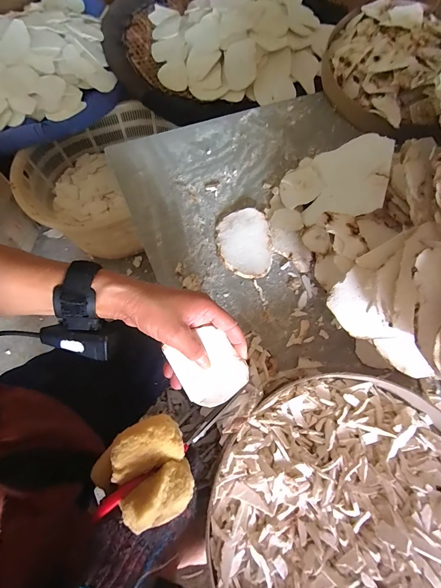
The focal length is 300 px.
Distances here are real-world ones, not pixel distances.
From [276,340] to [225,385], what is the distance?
0.382 ft

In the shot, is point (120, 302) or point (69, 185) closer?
point (120, 302)

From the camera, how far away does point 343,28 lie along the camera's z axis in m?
0.59

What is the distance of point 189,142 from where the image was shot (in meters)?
0.53

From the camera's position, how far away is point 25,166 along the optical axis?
3.112 ft

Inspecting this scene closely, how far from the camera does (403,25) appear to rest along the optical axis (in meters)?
0.53

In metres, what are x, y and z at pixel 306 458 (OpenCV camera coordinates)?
(0.095, 0.181, 0.332)

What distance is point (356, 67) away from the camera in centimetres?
54.5

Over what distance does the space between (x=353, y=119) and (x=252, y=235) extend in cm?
32.0

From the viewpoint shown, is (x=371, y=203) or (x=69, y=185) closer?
(x=371, y=203)

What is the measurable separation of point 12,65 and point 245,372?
1.13 meters

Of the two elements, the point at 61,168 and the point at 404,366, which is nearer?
the point at 404,366

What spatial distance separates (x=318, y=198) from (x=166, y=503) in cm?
42.7

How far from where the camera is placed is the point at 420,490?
312 mm

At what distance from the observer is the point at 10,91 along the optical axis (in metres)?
0.89

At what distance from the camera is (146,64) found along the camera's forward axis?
1017 millimetres

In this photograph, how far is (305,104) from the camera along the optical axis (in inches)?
22.92

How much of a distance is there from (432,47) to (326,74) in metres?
0.17

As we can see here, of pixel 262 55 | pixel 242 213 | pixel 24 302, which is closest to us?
pixel 24 302

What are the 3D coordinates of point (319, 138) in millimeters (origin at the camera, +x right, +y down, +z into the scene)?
(181, -285, 551)

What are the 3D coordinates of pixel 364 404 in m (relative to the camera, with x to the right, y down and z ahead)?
(0.169, 0.130, 0.354)

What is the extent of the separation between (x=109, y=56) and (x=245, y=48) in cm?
46.9

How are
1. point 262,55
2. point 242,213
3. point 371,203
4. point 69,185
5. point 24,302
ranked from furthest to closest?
1. point 69,185
2. point 262,55
3. point 242,213
4. point 371,203
5. point 24,302
